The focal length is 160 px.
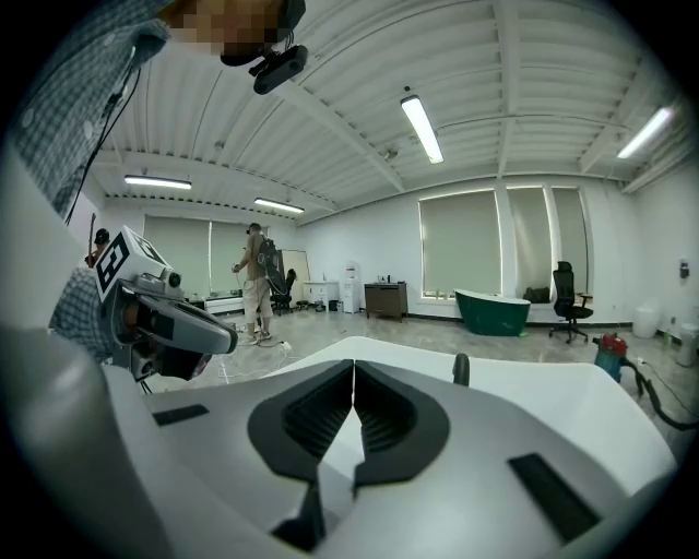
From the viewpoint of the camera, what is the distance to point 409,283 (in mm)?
3668

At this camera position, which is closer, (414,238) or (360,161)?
(360,161)

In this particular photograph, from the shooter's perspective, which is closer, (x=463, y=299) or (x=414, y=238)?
(x=463, y=299)

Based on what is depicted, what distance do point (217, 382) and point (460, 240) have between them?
14.745 ft

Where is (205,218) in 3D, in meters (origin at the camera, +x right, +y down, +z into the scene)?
(-3.979, -1.578, 3.464)

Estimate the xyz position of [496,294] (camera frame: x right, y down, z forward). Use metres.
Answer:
(2.926, 0.357, 2.682)

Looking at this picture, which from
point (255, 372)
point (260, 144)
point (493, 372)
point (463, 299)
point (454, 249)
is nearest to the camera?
point (493, 372)

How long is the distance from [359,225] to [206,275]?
453.8 centimetres

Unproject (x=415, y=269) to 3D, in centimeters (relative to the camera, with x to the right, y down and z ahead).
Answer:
(144.7, -17.1, 358.0)

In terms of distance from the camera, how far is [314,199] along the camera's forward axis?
12.632ft

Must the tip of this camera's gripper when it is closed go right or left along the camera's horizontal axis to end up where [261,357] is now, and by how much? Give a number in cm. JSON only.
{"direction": "left", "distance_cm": 119.6}

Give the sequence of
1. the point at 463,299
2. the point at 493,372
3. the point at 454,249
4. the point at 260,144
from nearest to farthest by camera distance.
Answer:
the point at 493,372
the point at 260,144
the point at 463,299
the point at 454,249

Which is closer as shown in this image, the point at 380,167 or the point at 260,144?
the point at 260,144

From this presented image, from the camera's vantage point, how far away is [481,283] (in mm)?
2863

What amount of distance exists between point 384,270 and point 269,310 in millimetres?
2725

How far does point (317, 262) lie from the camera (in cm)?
530.9

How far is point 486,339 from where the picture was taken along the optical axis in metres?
2.118

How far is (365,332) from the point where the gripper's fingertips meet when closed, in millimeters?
2974

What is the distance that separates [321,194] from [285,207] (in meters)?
0.974

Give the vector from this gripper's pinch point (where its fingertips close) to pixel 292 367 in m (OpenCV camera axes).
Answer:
(-0.298, 0.411, 0.643)

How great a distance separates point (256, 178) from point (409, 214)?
3374 mm

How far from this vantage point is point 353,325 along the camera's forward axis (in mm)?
3272

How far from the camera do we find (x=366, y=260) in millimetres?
4251

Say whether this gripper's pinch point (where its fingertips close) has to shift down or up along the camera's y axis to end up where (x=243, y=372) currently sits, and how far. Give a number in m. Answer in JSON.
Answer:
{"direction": "down", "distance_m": 1.040}

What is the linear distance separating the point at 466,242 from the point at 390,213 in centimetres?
187.3

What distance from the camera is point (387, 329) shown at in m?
3.001

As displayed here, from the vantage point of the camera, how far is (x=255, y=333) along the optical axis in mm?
2605
